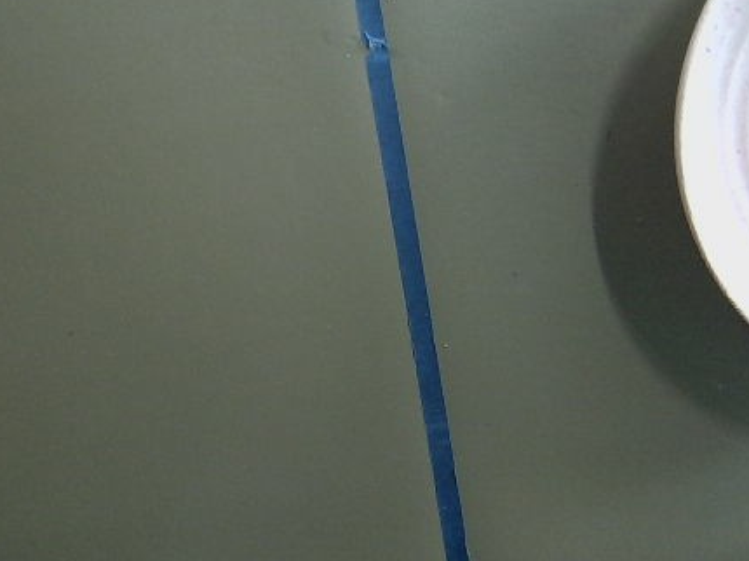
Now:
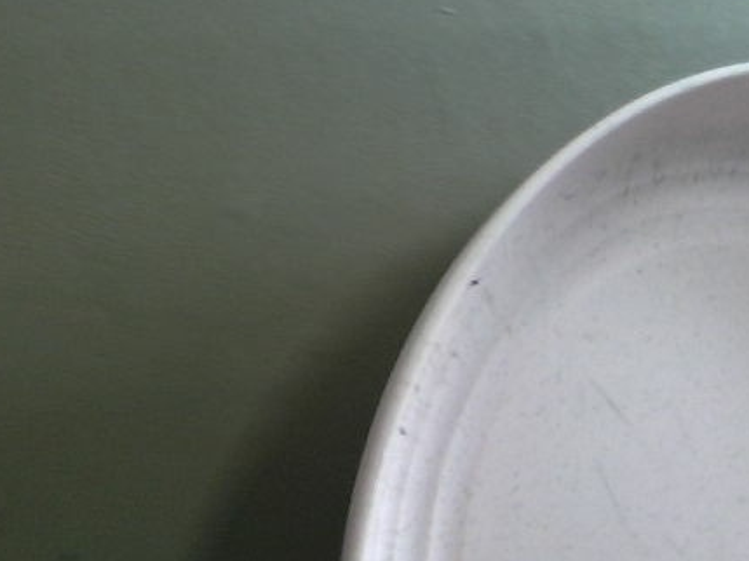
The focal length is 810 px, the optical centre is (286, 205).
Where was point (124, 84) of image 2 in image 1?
out of view
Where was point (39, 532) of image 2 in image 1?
[585, 112]
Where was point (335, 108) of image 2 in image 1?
out of view
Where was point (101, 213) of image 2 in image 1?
out of view
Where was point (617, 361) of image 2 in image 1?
out of view
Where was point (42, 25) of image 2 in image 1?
out of view
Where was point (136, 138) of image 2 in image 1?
out of view
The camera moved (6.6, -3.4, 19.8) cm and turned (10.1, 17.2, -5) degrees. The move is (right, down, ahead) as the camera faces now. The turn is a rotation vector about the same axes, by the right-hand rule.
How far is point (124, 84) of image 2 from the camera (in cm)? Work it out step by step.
In image 1: out of view, so can't triangulate
Estimated depth ≈ 16.3 cm
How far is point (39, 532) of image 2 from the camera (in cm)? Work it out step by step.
In image 1: (585, 112)
Lens distortion: small
With the camera's turn undone = (585, 112) rotated by (-10.1, -17.2, 5) degrees = (329, 272)
Shift in x = 329 − 39 = 290 px
Pixels from centre = 329 − 286 = 43 px
Depth = (focal length × move right − pixels from centre × move ahead) / shift = (810 × 6.6 − 43 × 19.8) / 290 = (5346 − 851.4) / 290 = 4494.6 / 290 = 15.5 cm
